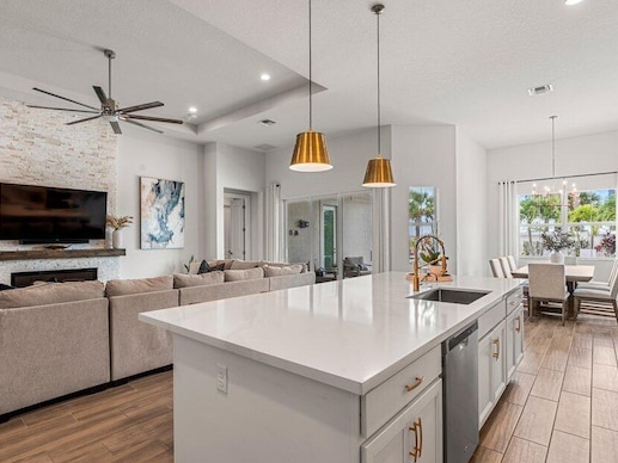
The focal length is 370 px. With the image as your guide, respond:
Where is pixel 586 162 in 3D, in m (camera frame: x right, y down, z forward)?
(5.26, -1.30, 7.34)

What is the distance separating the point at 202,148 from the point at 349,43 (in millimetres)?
4839

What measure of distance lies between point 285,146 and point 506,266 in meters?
4.77

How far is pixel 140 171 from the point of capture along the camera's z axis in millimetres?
6726

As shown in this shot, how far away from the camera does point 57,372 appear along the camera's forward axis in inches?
104

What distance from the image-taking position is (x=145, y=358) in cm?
318

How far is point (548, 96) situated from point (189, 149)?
613 centimetres

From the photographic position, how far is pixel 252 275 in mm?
4404

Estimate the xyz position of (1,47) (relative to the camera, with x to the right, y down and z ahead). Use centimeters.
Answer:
(-331, -199, 388)

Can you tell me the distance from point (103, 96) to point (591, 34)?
4.78 meters

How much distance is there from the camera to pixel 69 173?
5.73m

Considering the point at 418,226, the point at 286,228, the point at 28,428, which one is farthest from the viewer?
the point at 286,228

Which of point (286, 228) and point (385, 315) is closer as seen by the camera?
point (385, 315)

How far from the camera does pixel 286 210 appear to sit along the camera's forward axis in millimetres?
8278

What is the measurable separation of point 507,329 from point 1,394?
11.7 feet

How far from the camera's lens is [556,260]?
6.09 meters

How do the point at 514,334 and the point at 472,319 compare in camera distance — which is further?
the point at 514,334

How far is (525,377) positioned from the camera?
11.0ft

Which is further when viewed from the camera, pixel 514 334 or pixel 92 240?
pixel 92 240

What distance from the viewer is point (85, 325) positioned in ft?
9.13

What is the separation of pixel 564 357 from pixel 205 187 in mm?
6561

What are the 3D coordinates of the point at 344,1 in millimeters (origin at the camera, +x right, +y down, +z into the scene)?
(284, -1858, 3052)

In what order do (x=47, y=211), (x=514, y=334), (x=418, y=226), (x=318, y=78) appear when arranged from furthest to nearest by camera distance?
(x=418, y=226), (x=47, y=211), (x=318, y=78), (x=514, y=334)
